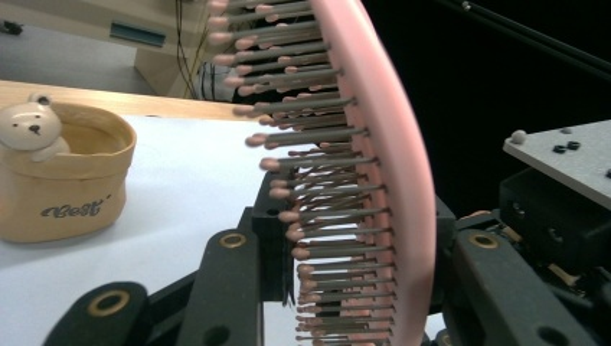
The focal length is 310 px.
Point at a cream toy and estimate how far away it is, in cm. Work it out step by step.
Pixel: (30, 123)
Opposite edges: (20, 105), (41, 160)
Apparent size = sqrt((41 - 20)^2 + (160 - 105)^2) = 59 px
Actual size: about 3.1 cm
Distance from the camera = focal length * actual size / apparent size = 310 * 3.1 / 59 = 16.3 cm
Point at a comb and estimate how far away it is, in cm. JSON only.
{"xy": [333, 191], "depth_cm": 8.0}
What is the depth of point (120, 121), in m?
0.24
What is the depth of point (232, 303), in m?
0.06
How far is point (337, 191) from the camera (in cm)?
8.0
